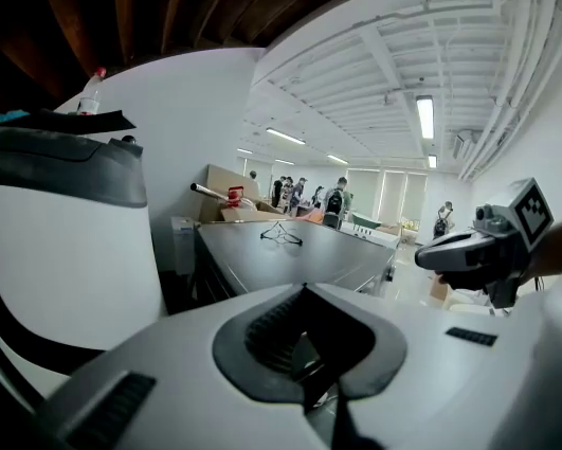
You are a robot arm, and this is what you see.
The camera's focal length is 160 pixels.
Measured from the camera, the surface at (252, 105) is 269 cm away.
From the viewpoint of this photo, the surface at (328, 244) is 55 cm away.
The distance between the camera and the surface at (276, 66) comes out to 127 cm.
